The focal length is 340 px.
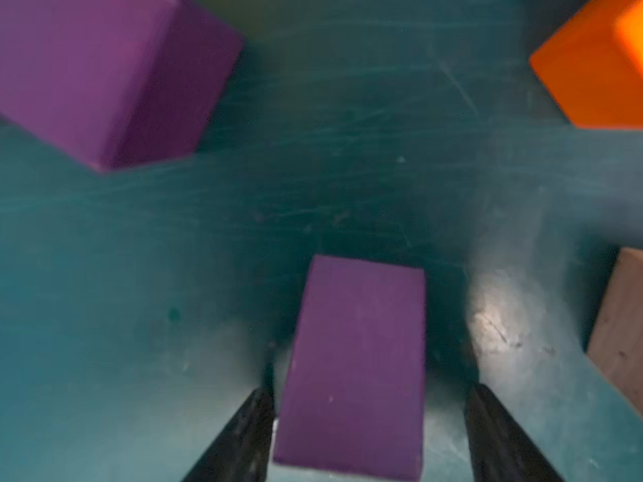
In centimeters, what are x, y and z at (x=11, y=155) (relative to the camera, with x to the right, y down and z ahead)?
(-7.5, -2.0, 9.3)

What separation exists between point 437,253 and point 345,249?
0.023 m

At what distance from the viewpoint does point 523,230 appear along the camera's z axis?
0.263 ft

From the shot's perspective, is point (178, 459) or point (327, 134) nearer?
point (327, 134)

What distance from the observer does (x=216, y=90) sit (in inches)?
3.08

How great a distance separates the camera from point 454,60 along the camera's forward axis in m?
0.072

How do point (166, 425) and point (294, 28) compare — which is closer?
point (294, 28)

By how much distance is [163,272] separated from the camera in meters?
0.096

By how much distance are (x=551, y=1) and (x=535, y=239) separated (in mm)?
51

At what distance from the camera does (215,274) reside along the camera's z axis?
94 mm

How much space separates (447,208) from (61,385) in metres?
0.117

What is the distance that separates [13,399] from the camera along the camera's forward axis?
11.3 centimetres

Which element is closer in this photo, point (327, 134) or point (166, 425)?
point (327, 134)

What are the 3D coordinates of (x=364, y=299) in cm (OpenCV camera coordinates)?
(1.0, 1.2, 7.8)

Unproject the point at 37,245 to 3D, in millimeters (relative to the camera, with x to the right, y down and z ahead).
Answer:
(-72, 1, 99)

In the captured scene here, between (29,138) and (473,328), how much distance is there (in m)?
0.120

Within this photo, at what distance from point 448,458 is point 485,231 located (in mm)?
64

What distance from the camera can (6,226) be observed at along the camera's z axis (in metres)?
0.098

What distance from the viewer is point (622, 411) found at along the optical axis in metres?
0.090

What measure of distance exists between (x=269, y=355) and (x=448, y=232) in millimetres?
57

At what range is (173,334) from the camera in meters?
0.101
